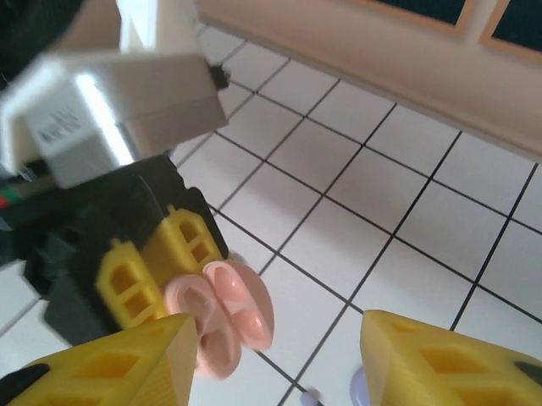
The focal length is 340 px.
- sensor-to-pixel x=149, y=150 distance (cm): 7.9
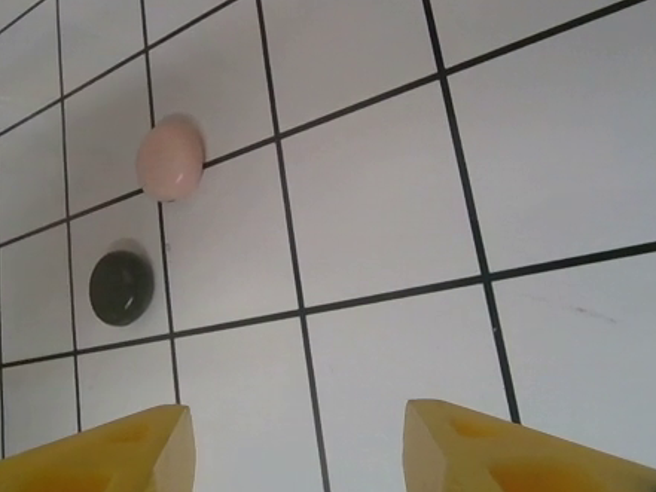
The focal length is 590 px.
- sensor-to-pixel x=240, y=51 distance (cm): 35.4
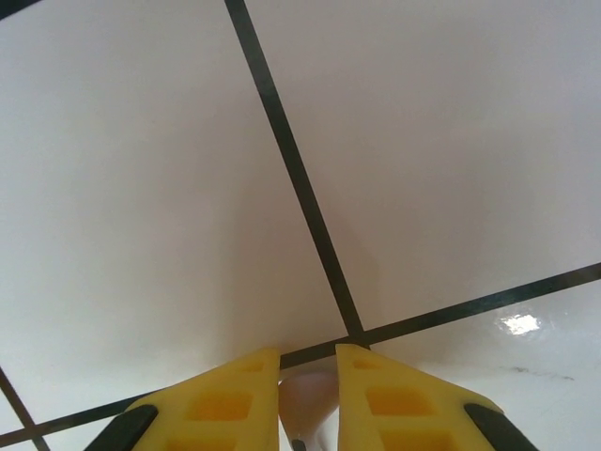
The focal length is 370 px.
- sensor-to-pixel x=570, y=82 distance (cm): 7.5
